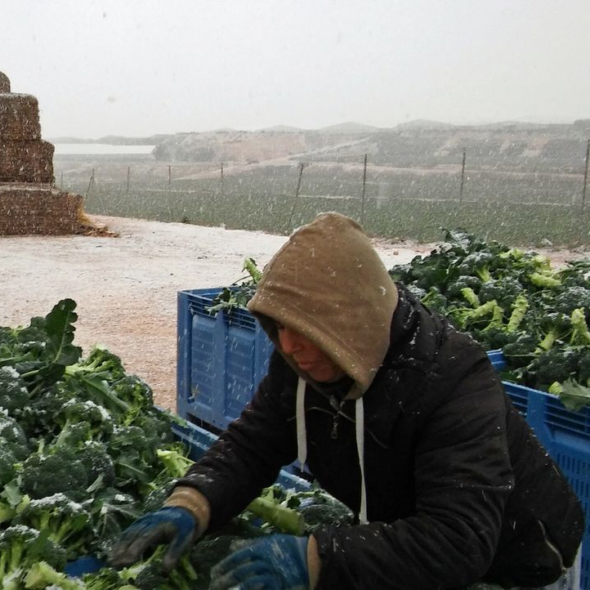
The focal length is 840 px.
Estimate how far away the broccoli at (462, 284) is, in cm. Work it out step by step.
Edges: (444, 293), (482, 281)
Actual size ≈ 21.8 cm
Apparent size = √((482 - 444)² + (293 - 281)²) = 40 px
Distance = focal length · actual size / apparent size = 840 · 21.8 / 40 = 457.8 cm
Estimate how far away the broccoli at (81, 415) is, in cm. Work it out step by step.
Edges: (60, 408), (113, 430)
Actual size ≈ 17.7 cm
Apparent size = √((113 - 60)² + (430 - 408)²) = 57 px
Distance = focal length · actual size / apparent size = 840 · 17.7 / 57 = 260.8 cm
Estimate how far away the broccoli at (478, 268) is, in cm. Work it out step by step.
Edges: (463, 259), (495, 259)
Actual size ≈ 18.3 cm
Apparent size = 495 - 463 = 32 px
Distance = focal length · actual size / apparent size = 840 · 18.3 / 32 = 480.4 cm
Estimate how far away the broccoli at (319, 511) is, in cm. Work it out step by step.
Edges: (302, 522), (353, 512)
Actual size ≈ 13.2 cm
Apparent size = √((353 - 302)² + (522 - 512)²) = 52 px
Distance = focal length · actual size / apparent size = 840 · 13.2 / 52 = 213.2 cm
